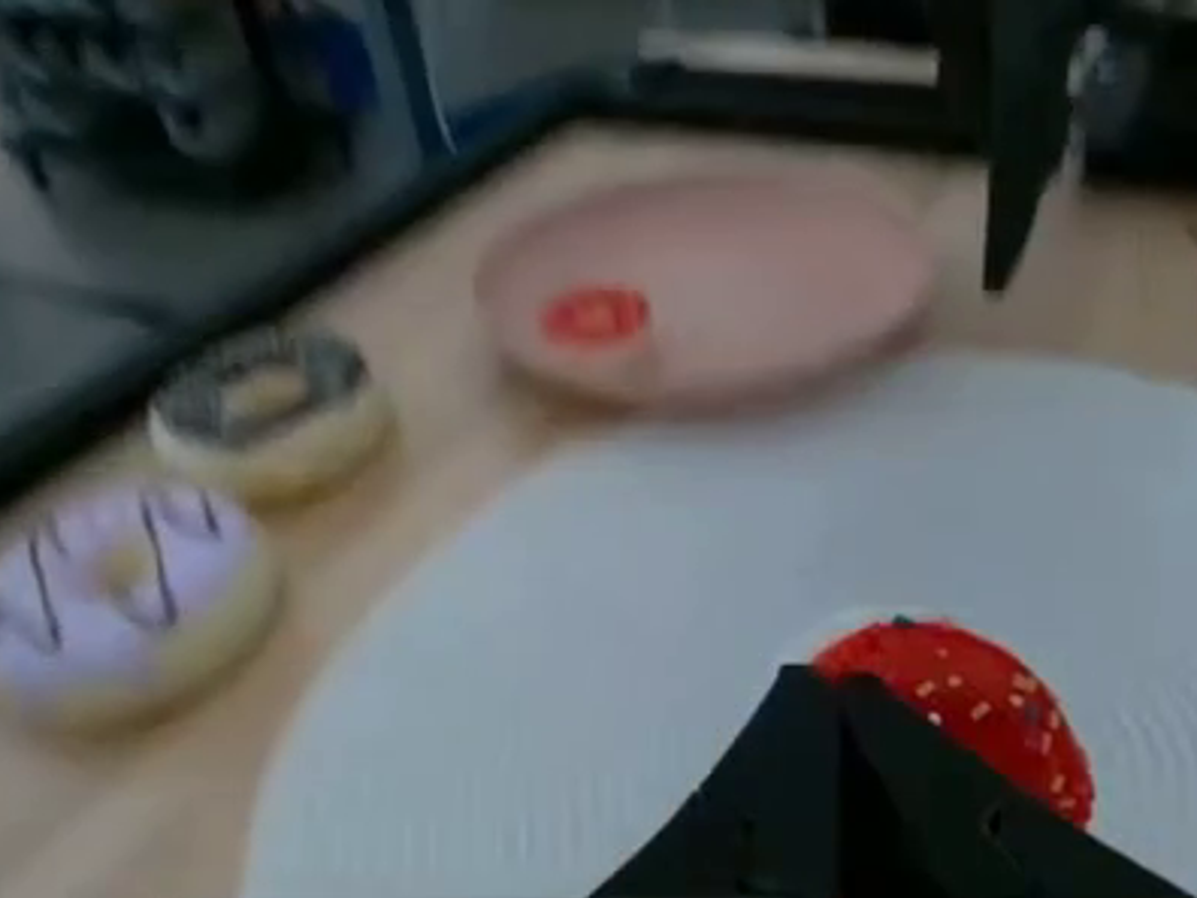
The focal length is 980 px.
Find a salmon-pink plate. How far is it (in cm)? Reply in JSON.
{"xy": [690, 291], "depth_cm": 43.8}
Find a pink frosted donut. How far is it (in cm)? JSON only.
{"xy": [119, 606], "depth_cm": 26.8}
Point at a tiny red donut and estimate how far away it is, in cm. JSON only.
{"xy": [953, 675], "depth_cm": 12.0}
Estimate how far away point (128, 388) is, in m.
0.382
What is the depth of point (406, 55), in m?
2.568
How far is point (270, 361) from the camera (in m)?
0.362
